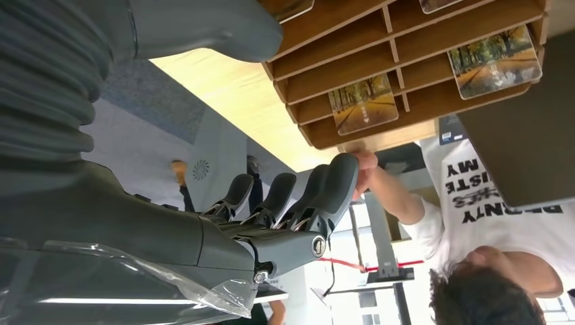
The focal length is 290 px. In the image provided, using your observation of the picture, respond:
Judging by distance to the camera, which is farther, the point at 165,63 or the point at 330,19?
the point at 165,63

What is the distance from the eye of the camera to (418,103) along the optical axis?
0.265 metres

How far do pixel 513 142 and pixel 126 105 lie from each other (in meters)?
1.755

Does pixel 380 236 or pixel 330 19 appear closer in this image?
pixel 330 19

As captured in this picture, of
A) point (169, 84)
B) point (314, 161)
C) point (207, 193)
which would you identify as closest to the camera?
point (314, 161)

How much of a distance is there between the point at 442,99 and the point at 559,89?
0.509ft

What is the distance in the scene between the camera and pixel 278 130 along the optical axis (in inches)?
20.52

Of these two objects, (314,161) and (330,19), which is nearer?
(330,19)

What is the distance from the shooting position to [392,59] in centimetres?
23.4

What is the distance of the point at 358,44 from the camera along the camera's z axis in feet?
0.742

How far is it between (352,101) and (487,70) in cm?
10.6

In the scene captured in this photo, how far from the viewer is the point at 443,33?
222 mm

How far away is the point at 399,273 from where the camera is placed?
3117 mm

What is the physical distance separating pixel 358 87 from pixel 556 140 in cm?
18.7

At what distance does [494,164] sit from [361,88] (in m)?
0.150

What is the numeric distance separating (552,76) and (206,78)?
1.326 feet

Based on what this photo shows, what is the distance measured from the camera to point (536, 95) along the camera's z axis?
31.0 cm

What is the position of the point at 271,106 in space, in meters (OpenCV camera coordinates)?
(-0.024, -0.092, 0.454)

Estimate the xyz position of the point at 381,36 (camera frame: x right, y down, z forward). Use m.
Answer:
(0.072, -0.098, 0.220)

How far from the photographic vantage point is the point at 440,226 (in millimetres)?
767

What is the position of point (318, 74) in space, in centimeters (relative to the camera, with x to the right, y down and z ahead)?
(2.8, -8.2, 26.0)

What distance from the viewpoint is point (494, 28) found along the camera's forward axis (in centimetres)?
20.7

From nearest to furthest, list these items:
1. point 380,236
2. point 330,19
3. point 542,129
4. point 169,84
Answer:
point 330,19, point 542,129, point 169,84, point 380,236
